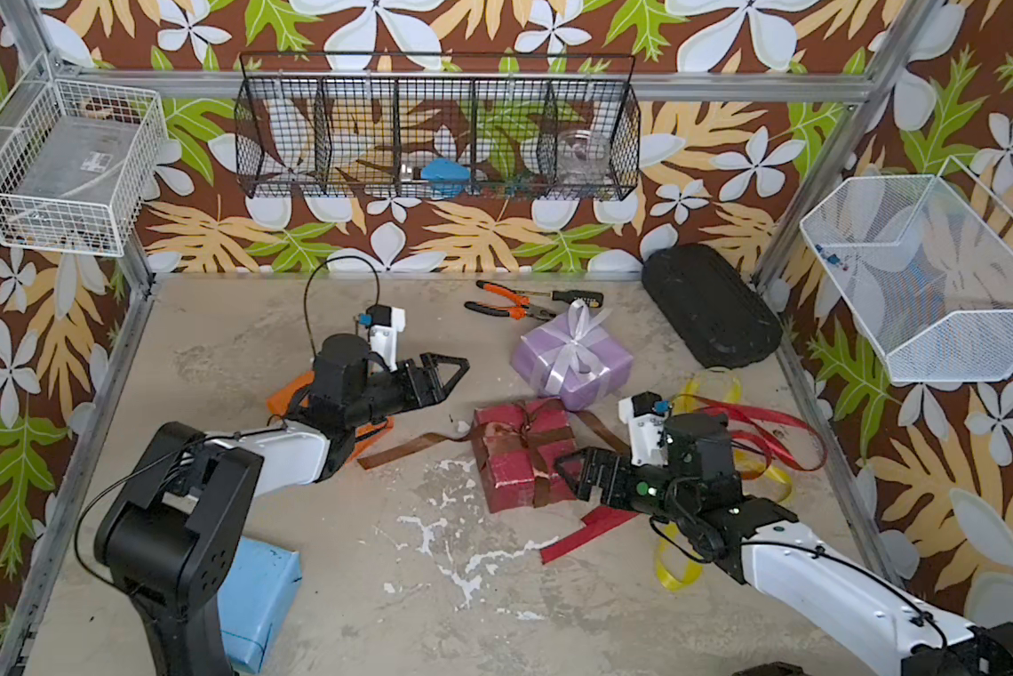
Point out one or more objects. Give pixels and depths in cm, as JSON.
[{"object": "orange handled pliers", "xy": [523, 309], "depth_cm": 116.7}, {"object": "black oval case", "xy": [728, 322], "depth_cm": 108.9}, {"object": "white mesh basket", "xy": [950, 287], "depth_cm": 82.6}]
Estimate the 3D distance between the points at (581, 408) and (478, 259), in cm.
37.3
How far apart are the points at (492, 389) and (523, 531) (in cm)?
24.7
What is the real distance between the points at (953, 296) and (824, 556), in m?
0.487
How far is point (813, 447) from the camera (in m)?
1.016
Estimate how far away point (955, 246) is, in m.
0.818
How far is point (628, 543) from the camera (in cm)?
91.7
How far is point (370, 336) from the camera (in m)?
0.852
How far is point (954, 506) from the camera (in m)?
0.824
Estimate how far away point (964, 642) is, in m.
0.450
